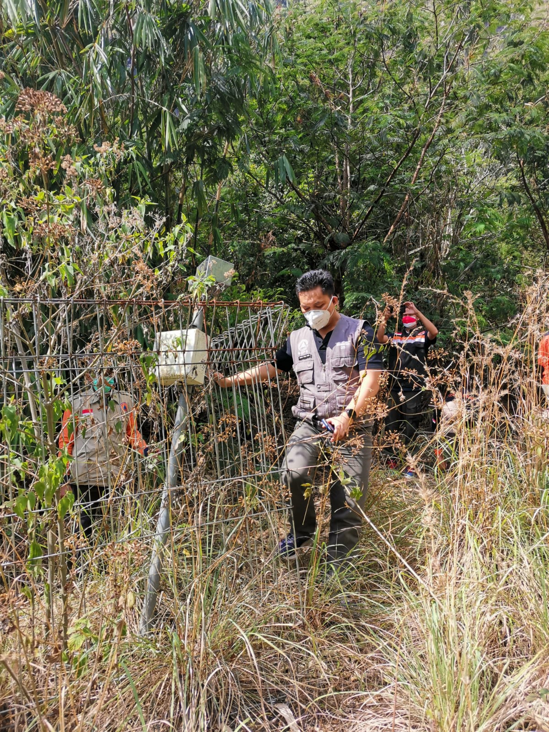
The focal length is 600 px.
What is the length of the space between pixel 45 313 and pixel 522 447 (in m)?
2.75

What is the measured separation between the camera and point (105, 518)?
6.84 feet

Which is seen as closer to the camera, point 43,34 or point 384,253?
point 43,34

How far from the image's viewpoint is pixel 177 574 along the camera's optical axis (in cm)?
245

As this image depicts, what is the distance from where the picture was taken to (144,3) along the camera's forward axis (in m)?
3.66

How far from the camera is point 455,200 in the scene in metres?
6.57

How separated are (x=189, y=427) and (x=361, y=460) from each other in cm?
95

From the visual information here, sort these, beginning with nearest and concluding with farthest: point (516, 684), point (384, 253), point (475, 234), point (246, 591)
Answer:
point (516, 684) → point (246, 591) → point (384, 253) → point (475, 234)

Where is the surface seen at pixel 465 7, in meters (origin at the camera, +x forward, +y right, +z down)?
(5.73, 1.83, -3.45)

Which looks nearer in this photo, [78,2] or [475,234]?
[78,2]

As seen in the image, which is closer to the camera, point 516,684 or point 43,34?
point 516,684

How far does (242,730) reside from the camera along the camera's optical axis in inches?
75.2

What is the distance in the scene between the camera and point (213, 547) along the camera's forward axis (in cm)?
269

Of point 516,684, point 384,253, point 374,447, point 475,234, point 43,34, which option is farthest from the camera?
point 475,234

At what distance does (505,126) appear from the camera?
19.2ft

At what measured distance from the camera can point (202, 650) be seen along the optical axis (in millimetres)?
1952

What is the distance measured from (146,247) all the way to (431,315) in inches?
174

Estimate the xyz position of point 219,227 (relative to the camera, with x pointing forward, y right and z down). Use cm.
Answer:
(590, -54, -137)

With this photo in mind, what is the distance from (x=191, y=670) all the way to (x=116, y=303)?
1249 millimetres

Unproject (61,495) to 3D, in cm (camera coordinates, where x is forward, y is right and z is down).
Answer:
(181, -65, 39)

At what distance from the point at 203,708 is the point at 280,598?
647 mm

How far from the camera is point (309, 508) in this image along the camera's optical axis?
9.29 ft

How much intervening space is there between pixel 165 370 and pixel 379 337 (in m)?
1.52
